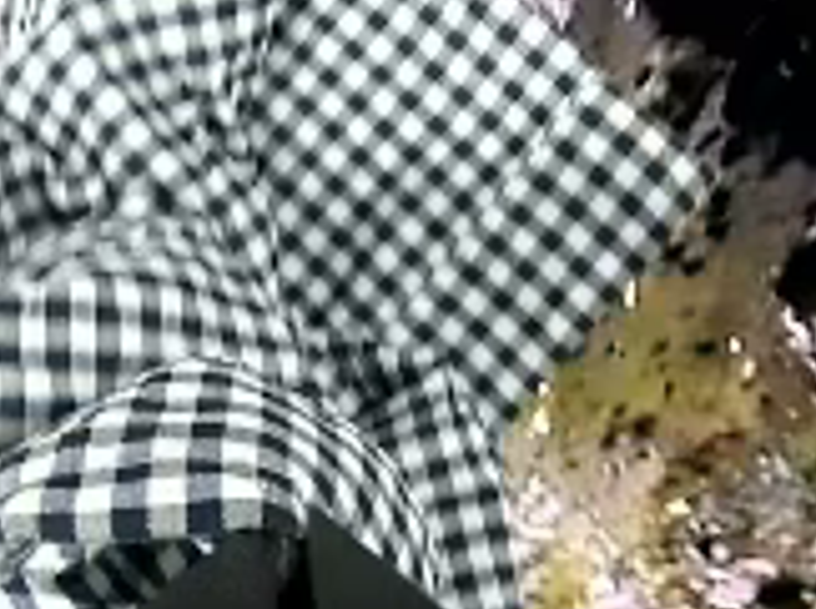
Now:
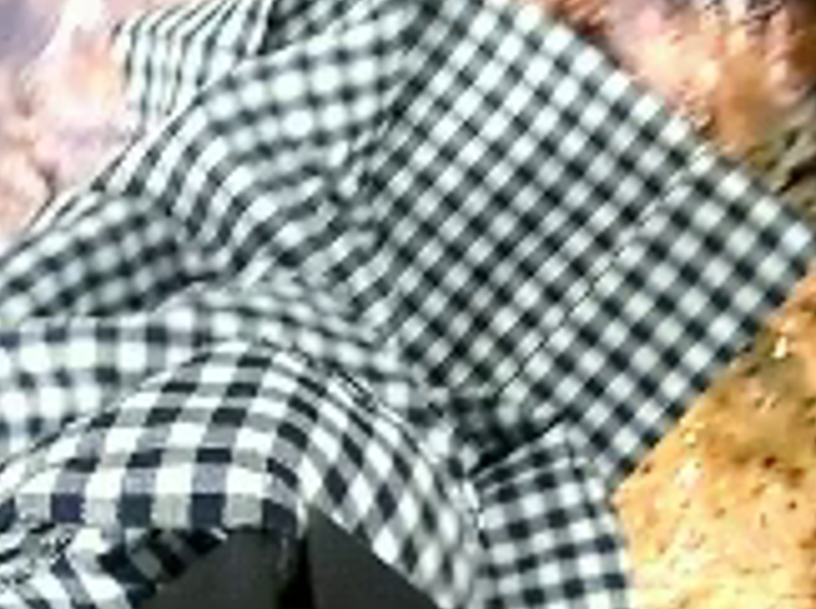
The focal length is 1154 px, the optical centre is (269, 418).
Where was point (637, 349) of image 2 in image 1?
[521, 289]
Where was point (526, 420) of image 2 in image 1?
[407, 363]
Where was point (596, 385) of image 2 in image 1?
[480, 325]
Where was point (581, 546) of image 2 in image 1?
[463, 497]
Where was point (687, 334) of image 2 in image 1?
[571, 273]
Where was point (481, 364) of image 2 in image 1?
[362, 305]
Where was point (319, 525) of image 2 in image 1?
moved
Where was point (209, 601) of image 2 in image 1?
on the gripper
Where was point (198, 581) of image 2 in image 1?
on the gripper
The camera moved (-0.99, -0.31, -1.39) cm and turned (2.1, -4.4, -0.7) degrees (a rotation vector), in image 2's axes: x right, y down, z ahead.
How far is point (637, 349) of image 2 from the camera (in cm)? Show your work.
In image 1: (521, 289)
Lens distortion: small
Without the rotation = (521, 289) rotated by (-2.1, 4.4, 0.7) degrees = (616, 333)
Disparity in x = 616 - 637 = -21 px
Pixels from centre = 616 - 269 = 347 px
Depth = (focal length × move right - pixels from centre × move ahead) / disparity = (1154 × (-0.99) - 347 × (-1.39)) / (-21) = (-1142.46 - (-482.33)) / (-21) = -660.13 / (-21) = 31.4 cm
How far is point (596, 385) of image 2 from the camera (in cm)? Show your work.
In image 1: (480, 325)
Lens distortion: small
Without the rotation = (480, 325) rotated by (-2.1, 4.4, 0.7) degrees = (573, 369)
Disparity in x = 573 - 596 = -23 px
Pixels from centre = 573 - 269 = 304 px
Depth = (focal length × move right - pixels from centre × move ahead) / disparity = (1154 × (-0.99) - 304 × (-1.39)) / (-23) = (-1142.46 - (-422.56)) / (-23) = -719.9 / (-23) = 31.3 cm
